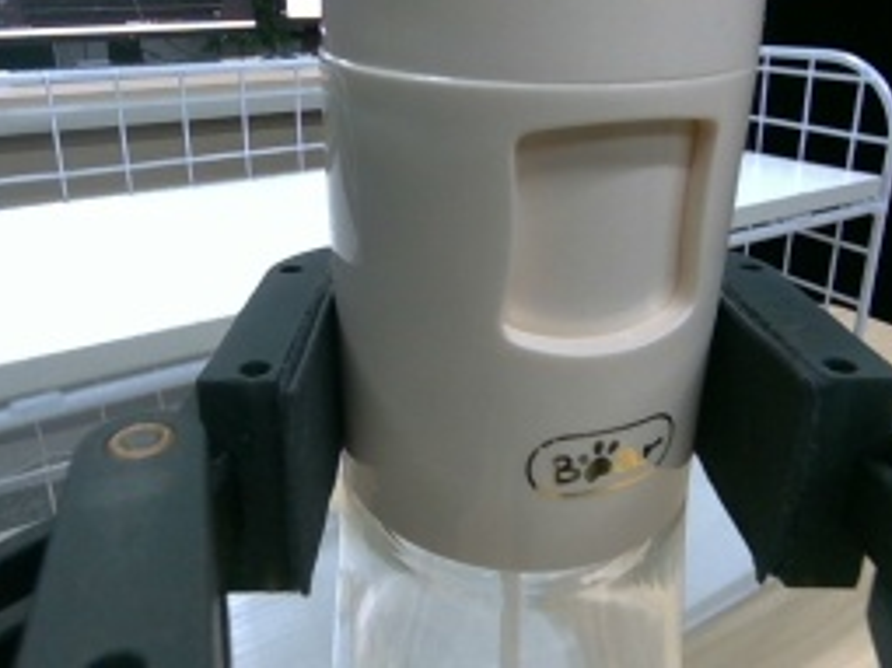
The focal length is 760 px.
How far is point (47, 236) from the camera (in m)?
0.257
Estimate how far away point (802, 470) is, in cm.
7.2
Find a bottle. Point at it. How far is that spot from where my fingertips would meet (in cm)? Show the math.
Where the fingertips would meet: pixel (519, 299), depth ≈ 11.4 cm
Bottle: pixel (543, 26), depth ≈ 6.1 cm
Ahead = object depth − fingertip depth = 6.1 − 11.4 = -5.3 cm
Right of the fingertips ≈ -0.2 cm
Down from the fingertips ≈ -2.5 cm
Distance = √(ahead² + right² + down²) = √((-5.3)² + (-0.2)² + (-2.5)²) = 5.9 cm
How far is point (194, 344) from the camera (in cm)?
18.7
